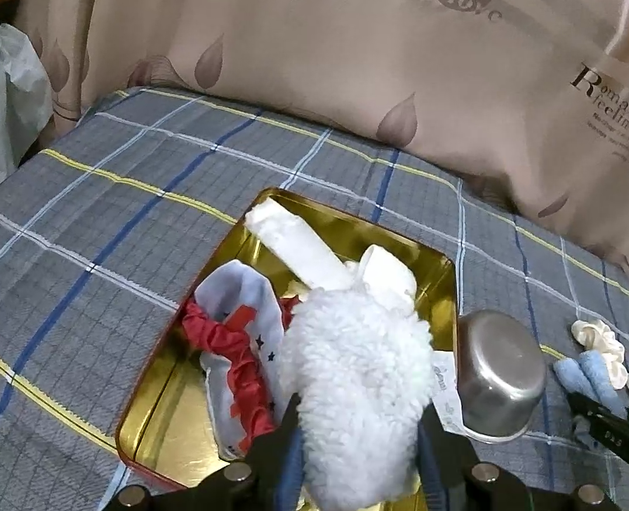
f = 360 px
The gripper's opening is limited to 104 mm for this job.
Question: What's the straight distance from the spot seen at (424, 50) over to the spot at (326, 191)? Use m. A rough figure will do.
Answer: 0.23

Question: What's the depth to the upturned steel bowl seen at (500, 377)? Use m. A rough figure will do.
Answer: 0.23

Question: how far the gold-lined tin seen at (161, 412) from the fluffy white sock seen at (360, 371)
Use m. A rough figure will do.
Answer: 0.15

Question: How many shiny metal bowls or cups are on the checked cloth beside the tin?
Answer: There is one.

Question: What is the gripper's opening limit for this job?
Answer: 104 mm

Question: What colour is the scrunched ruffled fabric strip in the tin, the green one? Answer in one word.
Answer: Red

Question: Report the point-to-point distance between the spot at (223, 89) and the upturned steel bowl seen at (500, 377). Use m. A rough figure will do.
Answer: 0.50

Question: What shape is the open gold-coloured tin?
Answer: It is rectangular with rounded corners.

